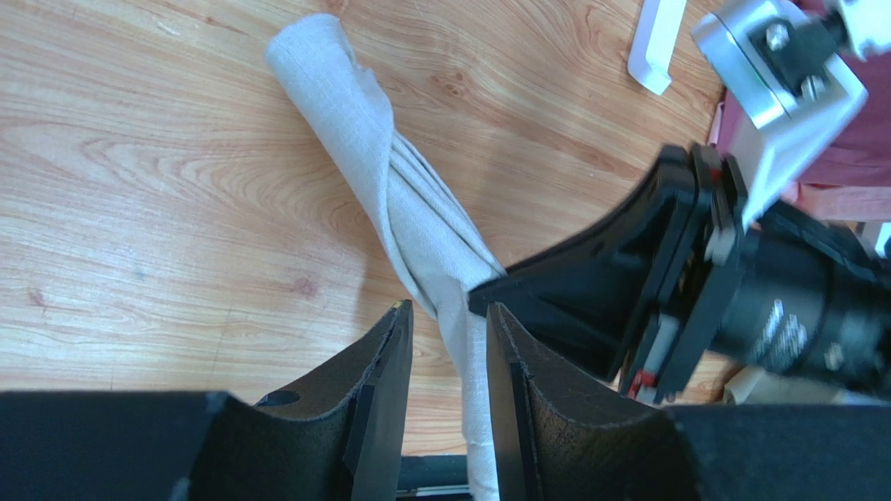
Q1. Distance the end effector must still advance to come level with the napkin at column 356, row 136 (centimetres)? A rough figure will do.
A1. 9 cm

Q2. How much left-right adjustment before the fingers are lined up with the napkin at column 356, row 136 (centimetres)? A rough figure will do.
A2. 4 cm to the left

